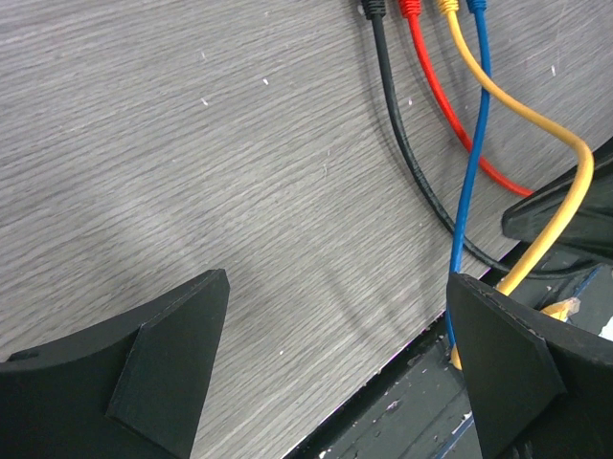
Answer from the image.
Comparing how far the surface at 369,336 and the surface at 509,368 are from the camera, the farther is the surface at 369,336.
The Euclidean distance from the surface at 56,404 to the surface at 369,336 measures nineteen centimetres.
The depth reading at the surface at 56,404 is seven centimetres.
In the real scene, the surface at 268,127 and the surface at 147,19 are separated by seven centimetres, point to point.
